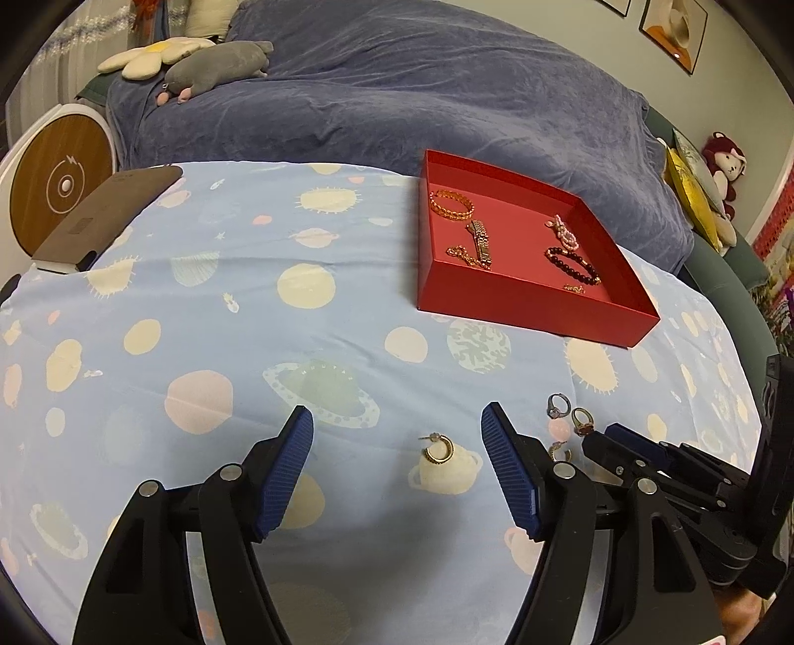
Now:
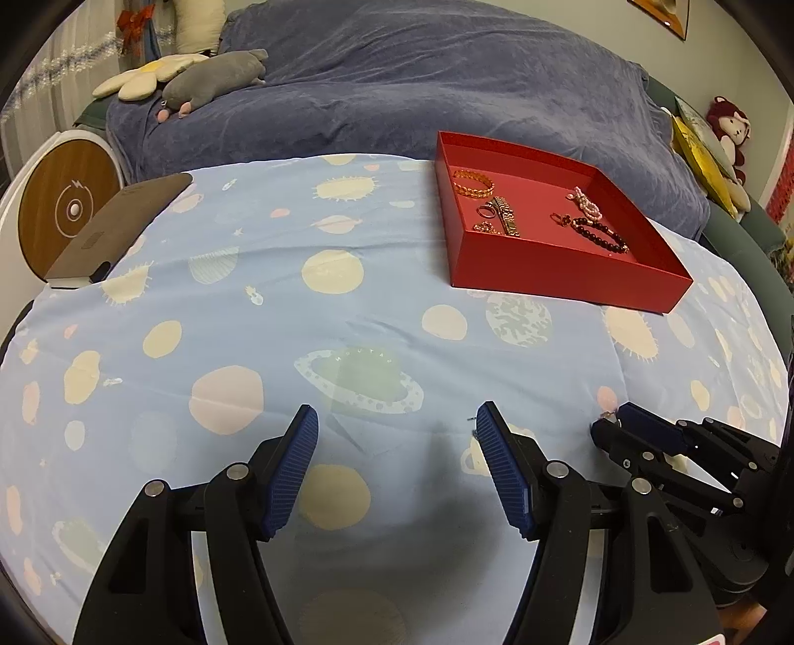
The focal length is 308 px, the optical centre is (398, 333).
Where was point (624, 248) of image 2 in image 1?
[596, 280]
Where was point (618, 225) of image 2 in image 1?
[593, 257]
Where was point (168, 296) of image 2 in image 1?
[149, 294]
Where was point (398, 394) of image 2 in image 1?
[356, 410]
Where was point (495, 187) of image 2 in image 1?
[474, 210]
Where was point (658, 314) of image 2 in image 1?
[622, 347]
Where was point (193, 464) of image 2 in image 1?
[168, 461]
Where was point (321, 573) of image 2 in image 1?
[277, 568]
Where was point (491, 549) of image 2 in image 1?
[432, 559]
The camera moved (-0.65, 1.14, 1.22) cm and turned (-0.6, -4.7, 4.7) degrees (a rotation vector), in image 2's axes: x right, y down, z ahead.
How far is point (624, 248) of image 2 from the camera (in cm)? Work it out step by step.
Same point in image 1: (596, 280)
Lens distortion: too large to triangulate
Estimated depth ~ 27.5 cm
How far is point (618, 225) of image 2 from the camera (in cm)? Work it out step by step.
Same point in image 1: (593, 257)
Lens distortion: too large to triangulate
Estimated depth ~ 30.2 cm
